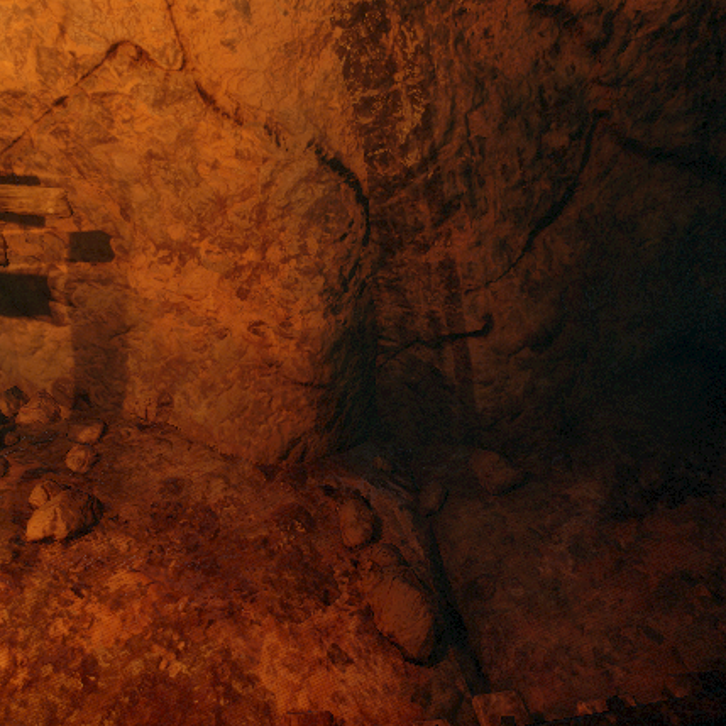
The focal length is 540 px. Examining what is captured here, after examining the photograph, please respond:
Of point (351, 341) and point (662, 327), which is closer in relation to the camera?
point (351, 341)

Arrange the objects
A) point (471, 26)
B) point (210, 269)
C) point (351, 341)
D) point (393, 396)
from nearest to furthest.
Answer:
point (471, 26) < point (210, 269) < point (351, 341) < point (393, 396)

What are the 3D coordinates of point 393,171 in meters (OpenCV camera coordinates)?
(0.17, -1.15, 3.15)

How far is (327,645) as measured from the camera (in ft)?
8.52

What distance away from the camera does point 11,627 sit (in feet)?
8.05

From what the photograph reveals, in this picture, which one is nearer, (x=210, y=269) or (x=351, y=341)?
(x=210, y=269)

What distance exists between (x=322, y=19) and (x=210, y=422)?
2529 millimetres

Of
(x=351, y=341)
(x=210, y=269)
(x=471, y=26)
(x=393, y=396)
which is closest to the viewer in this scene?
(x=471, y=26)

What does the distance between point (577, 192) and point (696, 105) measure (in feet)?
2.88

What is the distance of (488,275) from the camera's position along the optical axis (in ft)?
11.3

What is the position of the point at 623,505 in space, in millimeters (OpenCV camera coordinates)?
(1428, 764, 3281)

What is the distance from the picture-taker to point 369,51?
285 centimetres

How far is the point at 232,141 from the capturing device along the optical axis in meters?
3.06

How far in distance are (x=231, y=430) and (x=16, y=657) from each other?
1.56m

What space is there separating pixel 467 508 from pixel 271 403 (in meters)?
1.34

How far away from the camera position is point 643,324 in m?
4.13

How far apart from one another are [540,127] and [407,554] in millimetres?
2631

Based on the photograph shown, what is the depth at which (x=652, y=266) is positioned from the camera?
402 cm

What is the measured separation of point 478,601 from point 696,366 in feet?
7.98

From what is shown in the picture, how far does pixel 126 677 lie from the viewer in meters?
2.40

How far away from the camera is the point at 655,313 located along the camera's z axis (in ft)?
13.6

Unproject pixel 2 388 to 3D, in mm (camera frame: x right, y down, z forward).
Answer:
(-2781, 190, 3966)

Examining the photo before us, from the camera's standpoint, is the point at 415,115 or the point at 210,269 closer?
the point at 415,115
